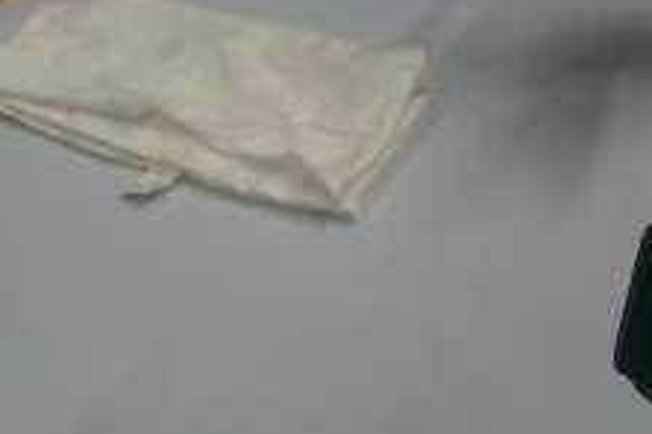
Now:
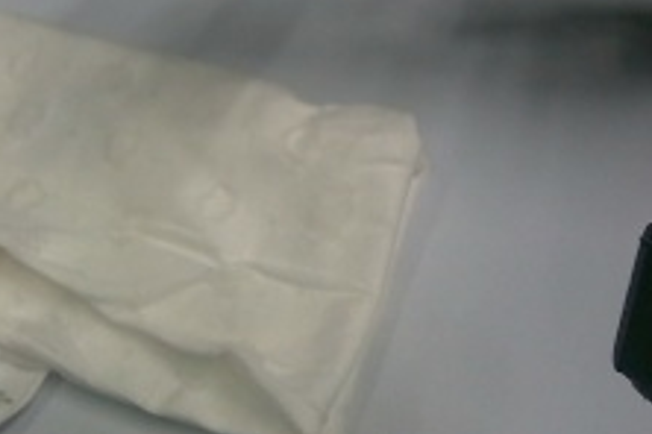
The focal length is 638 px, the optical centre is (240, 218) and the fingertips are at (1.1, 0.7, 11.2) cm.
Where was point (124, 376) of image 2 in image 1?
[225, 175]
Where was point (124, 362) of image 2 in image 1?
[226, 169]
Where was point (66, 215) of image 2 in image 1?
[194, 100]
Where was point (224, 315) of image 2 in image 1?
[289, 147]
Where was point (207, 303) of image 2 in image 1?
[279, 142]
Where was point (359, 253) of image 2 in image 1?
[378, 117]
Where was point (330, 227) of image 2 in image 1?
[360, 104]
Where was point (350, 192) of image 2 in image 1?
[376, 84]
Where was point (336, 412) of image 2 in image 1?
[355, 191]
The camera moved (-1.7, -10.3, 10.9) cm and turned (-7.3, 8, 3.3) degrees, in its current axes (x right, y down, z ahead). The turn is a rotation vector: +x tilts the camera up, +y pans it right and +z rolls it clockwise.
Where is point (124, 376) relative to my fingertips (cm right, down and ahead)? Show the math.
Match in image 1: (225, 175)
Lens distortion: small
Without the rotation = (225, 175) rotated by (7.3, -8, -3.3) degrees = (129, 95)
Parallax in y = 95 − 376 = -281 px
Pixels from centre = 95 − 218 = -123 px
Depth = (focal length × move down − pixels from centre × move ahead) / parallax = (638 × (-10.3) − (-123) × 10.9) / (-281) = (-6571.4 − (-1340.7)) / (-281) = -5230.7 / (-281) = 18.6 cm
Right of the camera = (x − centre x) × depth / focal length = (124 − 240) × 18.6 / 638 = -3.4 cm
Down from the camera = (y − centre y) × depth / focal length = (376 − 218) × 18.6 / 638 = 4.6 cm
Offset = (right, down, depth) − fingertips = (-3.4, 4.6, 18.6) − (1.1, 0.7, 11.2) = (-4.5, 3.9, 7.4) cm
Is that point where the fingertips would close? no
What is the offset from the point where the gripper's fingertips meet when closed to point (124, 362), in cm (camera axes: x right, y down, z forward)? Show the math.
Match in image 1: (226, 169)
Lens distortion: small
Without the rotation = (226, 169) rotated by (7.3, -8, -3.3) degrees = (130, 88)
Parallax in y = 88 − 362 = -274 px
Pixels from centre = 88 − 218 = -130 px
Depth = (focal length × move down − pixels from centre × move ahead) / parallax = (638 × (-10.3) − (-130) × 10.9) / (-274) = (-6571.4 − (-1417)) / (-274) = -5154.4 / (-274) = 18.8 cm
Right of the camera = (x − centre x) × depth / focal length = (124 − 240) × 18.8 / 638 = -3.4 cm
Down from the camera = (y − centre y) × depth / focal length = (362 − 218) × 18.8 / 638 = 4.2 cm
Offset = (right, down, depth) − fingertips = (-3.4, 4.2, 18.8) − (1.1, 0.7, 11.2) = (-4.5, 3.5, 7.6) cm
Is that point where the fingertips would close? no
